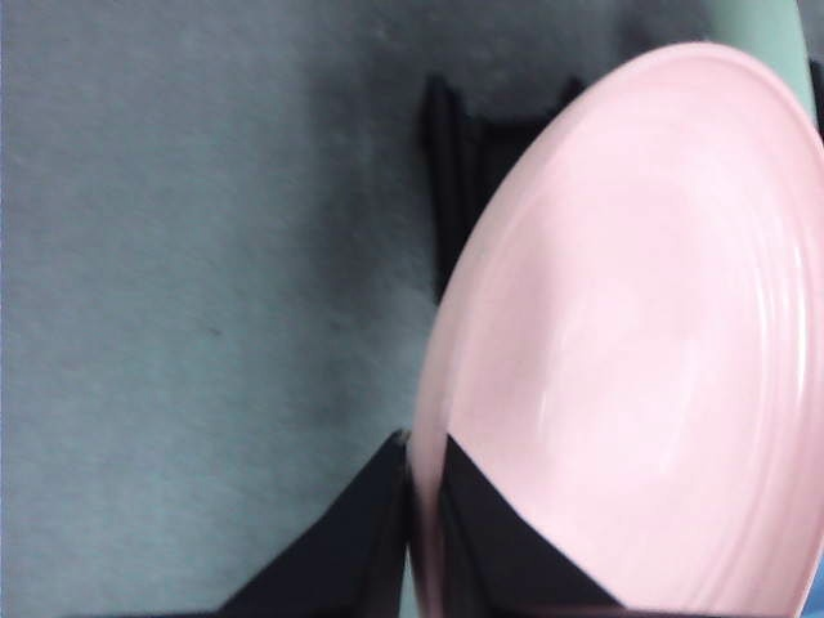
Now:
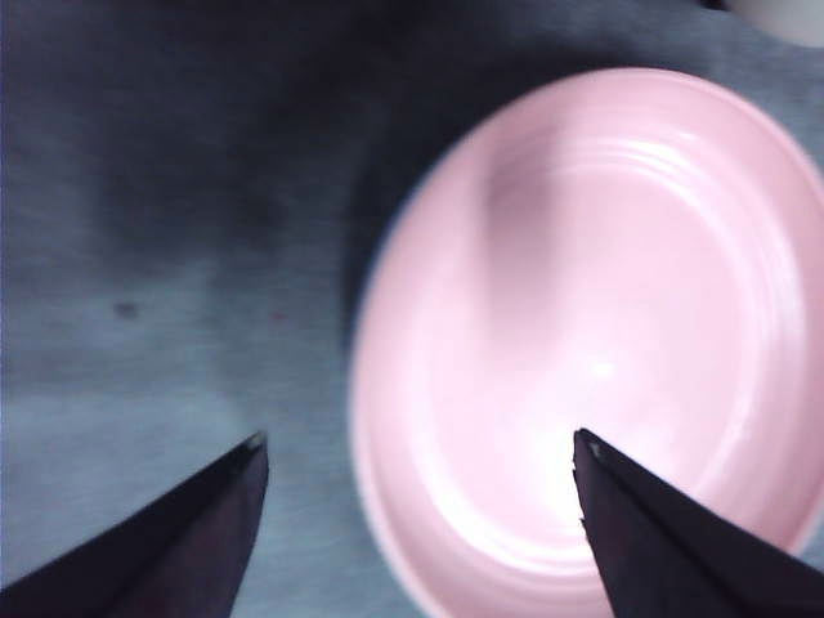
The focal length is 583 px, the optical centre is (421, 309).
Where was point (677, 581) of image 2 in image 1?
on the gripper
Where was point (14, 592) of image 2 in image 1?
on the gripper
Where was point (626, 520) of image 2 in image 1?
on the gripper
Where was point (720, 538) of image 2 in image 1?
on the gripper
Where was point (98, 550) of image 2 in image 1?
on the gripper
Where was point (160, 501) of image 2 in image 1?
on the gripper
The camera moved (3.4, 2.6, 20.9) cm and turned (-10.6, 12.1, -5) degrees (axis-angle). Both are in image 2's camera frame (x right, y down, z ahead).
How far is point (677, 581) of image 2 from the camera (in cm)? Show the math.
In image 1: it moves with the camera, so can't triangulate
Estimated depth: about 8.1 cm
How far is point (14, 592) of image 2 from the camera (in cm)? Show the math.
In image 1: it moves with the camera, so can't triangulate
Estimated depth: about 7.1 cm
